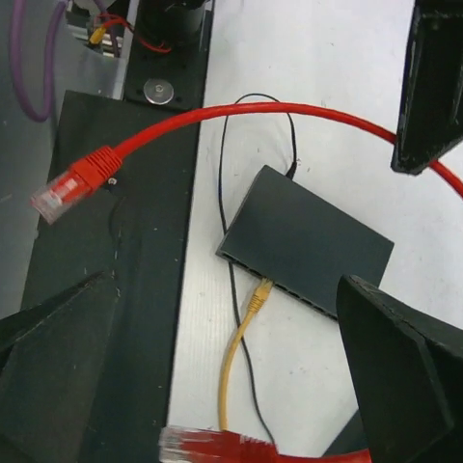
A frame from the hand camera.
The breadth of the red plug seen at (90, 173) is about 13 millimetres.
